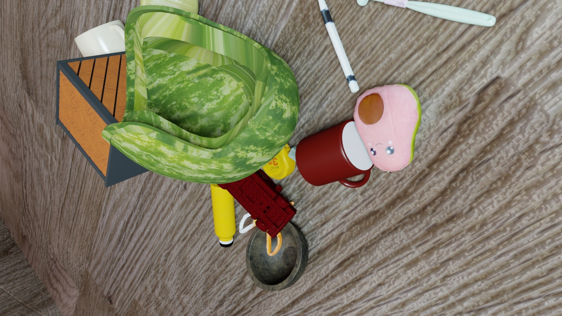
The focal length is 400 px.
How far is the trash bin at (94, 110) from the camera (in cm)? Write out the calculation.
Edges: (85, 57), (108, 186)
Actual size ≈ 23.4 cm
Size in pixels = √((108 − 85)² + (186 − 57)²) = 131 px
Depth = focal length × actual size / size in pixels = 400 × 23.4 / 131 = 71.5 cm
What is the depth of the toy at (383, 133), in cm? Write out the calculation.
Edges: (387, 84), (387, 172)
Actual size ≈ 10.8 cm
Size in pixels = 172 − 84 = 88 px
Depth = focal length × actual size / size in pixels = 400 × 10.8 / 88 = 49.1 cm
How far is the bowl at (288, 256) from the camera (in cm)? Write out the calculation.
Edges: (288, 222), (288, 287)
Actual size ≈ 11.3 cm
Size in pixels = 287 − 222 = 65 px
Depth = focal length × actual size / size in pixels = 400 × 11.3 / 65 = 69.5 cm
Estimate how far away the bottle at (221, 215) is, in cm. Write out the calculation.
Edges: (218, 186), (224, 247)
Actual size ≈ 12.1 cm
Size in pixels = √((224 − 218)² + (247 − 186)²) = 61 px
Depth = focal length × actual size / size in pixels = 400 × 12.1 / 61 = 79.3 cm
